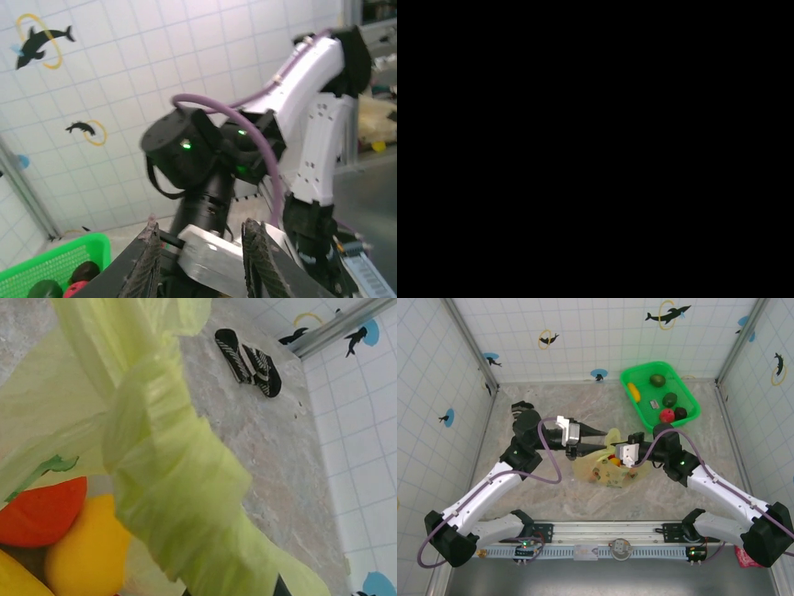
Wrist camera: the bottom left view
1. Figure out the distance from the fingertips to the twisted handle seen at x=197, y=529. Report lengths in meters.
0.031
